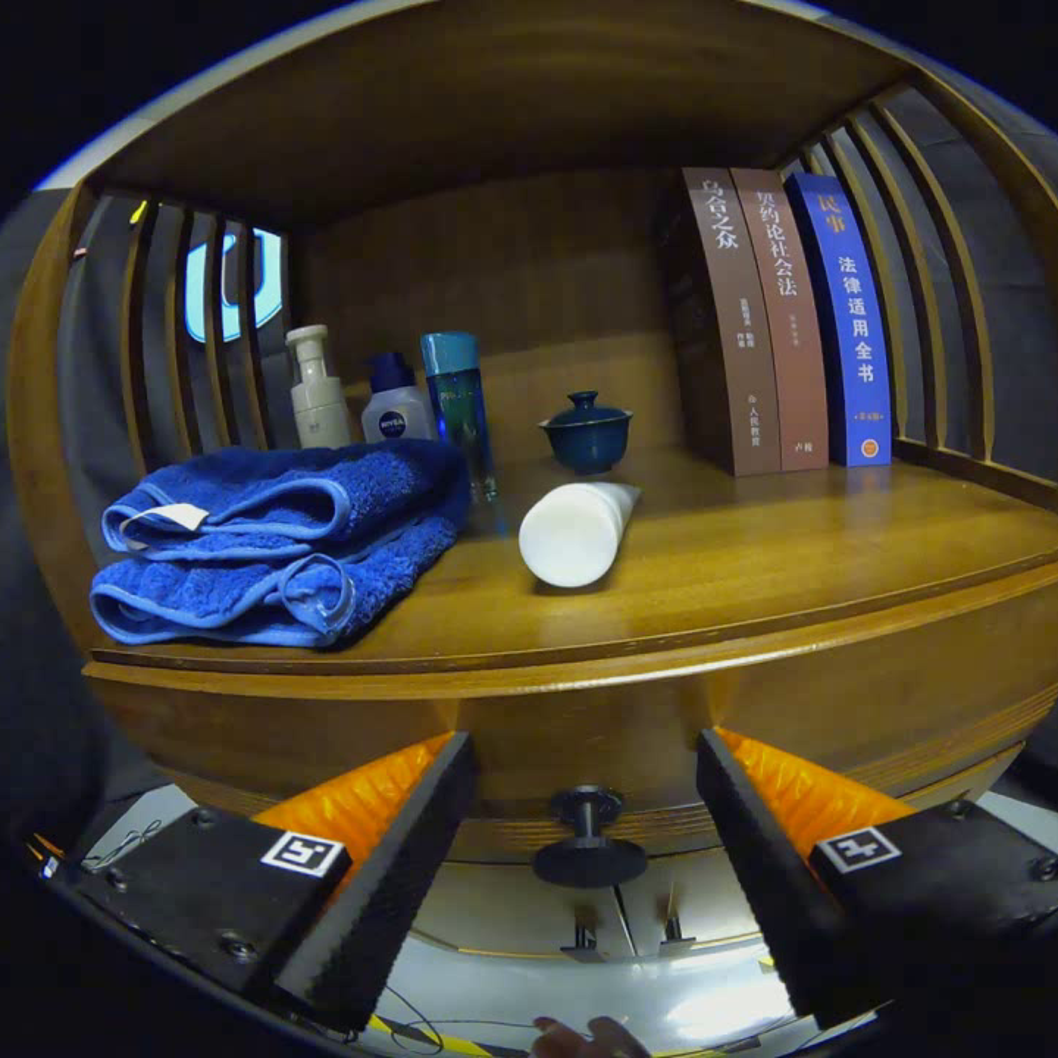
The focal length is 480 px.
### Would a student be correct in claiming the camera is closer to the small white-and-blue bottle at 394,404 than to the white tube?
no

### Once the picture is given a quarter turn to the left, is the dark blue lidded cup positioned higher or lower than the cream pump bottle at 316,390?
higher

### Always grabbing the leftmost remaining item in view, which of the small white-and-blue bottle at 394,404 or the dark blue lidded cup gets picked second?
the dark blue lidded cup

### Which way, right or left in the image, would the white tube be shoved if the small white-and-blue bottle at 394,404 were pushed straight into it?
right

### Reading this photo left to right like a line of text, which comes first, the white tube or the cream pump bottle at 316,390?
the cream pump bottle

